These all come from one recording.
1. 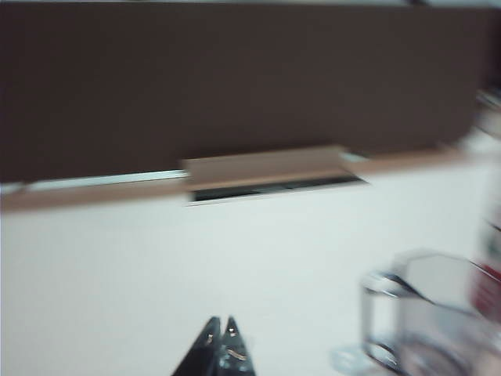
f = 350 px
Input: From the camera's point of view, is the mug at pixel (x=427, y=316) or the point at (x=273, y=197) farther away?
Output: the point at (x=273, y=197)
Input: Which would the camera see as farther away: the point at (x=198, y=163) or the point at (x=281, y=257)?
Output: the point at (x=198, y=163)
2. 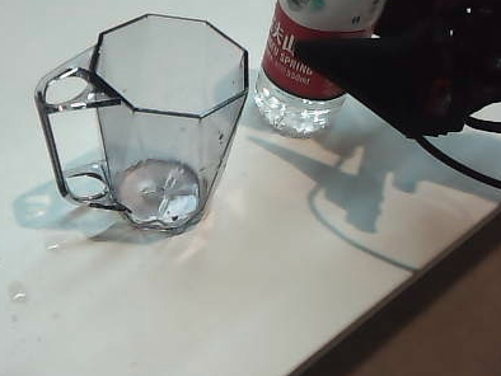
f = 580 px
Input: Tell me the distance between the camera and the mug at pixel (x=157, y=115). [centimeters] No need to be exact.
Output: approximately 26 centimeters
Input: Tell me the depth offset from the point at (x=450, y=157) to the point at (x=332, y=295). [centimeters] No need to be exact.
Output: approximately -9 centimeters
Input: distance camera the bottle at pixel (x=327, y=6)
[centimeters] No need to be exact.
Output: approximately 34 centimeters
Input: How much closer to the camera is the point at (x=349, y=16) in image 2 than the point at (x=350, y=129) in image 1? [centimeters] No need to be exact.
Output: 49 centimeters
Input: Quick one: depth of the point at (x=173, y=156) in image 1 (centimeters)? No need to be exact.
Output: approximately 75 centimeters
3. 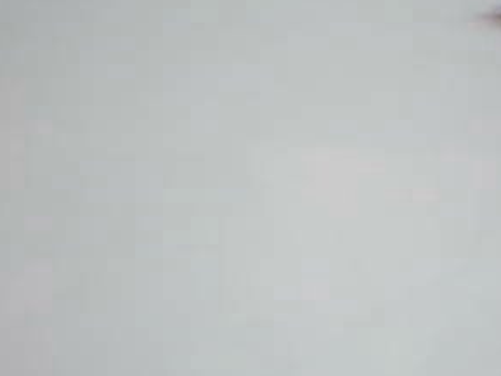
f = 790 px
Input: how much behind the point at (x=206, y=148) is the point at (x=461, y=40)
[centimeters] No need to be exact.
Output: approximately 6 centimeters
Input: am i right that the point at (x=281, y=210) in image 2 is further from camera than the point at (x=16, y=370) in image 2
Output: yes
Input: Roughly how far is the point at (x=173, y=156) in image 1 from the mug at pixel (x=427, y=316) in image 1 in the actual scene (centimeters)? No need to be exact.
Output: approximately 59 centimeters
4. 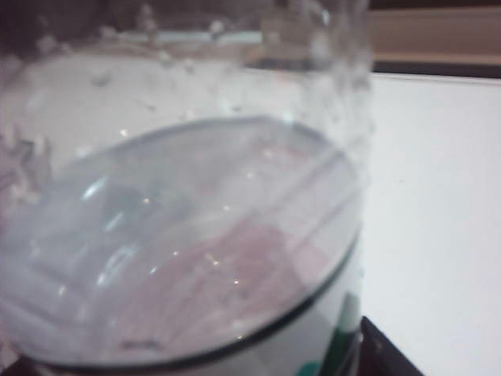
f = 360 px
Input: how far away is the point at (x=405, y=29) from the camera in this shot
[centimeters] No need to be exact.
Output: approximately 49 centimeters
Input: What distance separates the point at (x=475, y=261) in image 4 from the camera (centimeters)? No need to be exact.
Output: approximately 20 centimeters
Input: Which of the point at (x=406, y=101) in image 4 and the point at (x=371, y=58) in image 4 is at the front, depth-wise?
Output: the point at (x=406, y=101) in image 4
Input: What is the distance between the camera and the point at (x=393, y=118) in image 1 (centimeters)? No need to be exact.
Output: approximately 86 centimeters
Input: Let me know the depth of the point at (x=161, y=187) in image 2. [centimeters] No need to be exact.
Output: approximately 31 centimeters
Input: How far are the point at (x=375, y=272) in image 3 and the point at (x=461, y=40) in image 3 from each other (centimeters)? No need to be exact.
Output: approximately 17 centimeters
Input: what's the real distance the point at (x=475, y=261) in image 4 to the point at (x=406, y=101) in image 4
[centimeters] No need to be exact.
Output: approximately 23 centimeters
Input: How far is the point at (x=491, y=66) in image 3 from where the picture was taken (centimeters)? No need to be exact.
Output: approximately 38 centimeters
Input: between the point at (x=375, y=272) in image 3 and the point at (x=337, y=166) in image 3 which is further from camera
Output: the point at (x=337, y=166) in image 3
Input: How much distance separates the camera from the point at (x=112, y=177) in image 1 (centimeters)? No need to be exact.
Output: approximately 76 centimeters
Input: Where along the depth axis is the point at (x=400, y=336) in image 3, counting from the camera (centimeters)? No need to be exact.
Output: approximately 26 centimeters
